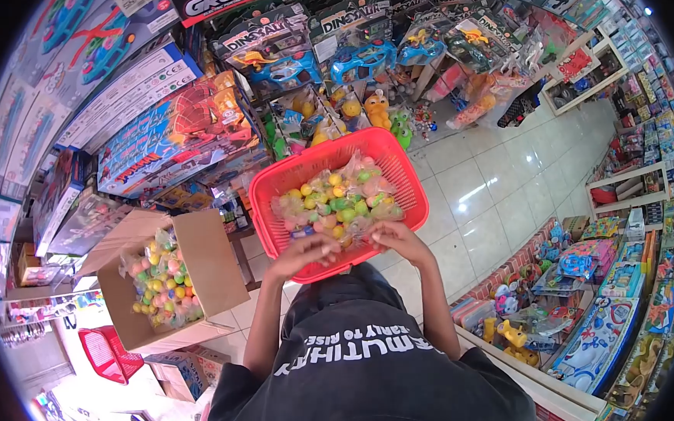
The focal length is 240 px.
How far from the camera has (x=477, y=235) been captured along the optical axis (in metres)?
1.445

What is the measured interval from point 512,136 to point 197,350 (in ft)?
9.878

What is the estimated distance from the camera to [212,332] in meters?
0.573

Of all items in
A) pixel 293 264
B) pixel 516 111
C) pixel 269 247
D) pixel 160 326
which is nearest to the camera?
pixel 293 264

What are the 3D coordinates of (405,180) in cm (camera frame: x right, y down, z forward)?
(18.3, -8.2, 61.7)

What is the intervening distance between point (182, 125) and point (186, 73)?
0.109 metres

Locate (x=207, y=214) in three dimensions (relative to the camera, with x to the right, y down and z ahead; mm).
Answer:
(-360, 11, 590)

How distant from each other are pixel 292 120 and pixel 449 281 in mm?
1315

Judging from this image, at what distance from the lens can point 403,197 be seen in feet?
2.159

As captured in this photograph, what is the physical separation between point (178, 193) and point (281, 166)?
390mm

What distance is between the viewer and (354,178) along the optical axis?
25.50 inches

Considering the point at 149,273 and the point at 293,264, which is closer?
the point at 293,264

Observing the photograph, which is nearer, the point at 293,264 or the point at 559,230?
the point at 293,264

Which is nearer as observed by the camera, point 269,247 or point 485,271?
point 269,247

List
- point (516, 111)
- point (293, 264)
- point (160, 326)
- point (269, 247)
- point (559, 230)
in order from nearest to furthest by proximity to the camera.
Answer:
point (293, 264)
point (269, 247)
point (160, 326)
point (516, 111)
point (559, 230)

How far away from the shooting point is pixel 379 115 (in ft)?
2.775

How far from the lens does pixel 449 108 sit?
4.863ft

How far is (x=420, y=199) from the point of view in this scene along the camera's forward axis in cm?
58.1

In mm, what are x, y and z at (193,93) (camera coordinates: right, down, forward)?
(-290, -235, 371)

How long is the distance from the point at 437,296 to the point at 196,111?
1.920 feet

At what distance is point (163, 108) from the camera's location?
0.366 m

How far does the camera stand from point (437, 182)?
4.821ft

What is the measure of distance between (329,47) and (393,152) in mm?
317
